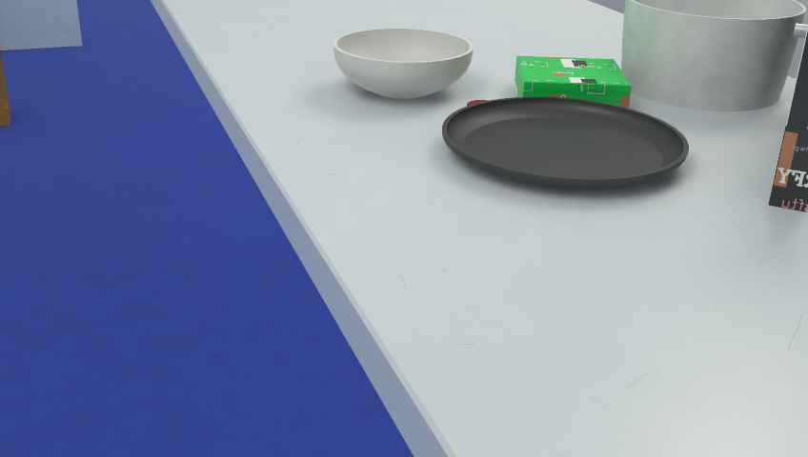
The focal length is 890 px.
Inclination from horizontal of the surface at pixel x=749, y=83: 85°
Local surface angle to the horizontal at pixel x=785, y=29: 88°
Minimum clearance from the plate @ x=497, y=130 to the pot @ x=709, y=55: 7 cm
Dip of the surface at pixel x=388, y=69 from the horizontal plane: 83°
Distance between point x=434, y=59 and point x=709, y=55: 22 cm
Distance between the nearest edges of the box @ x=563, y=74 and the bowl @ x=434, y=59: 4 cm
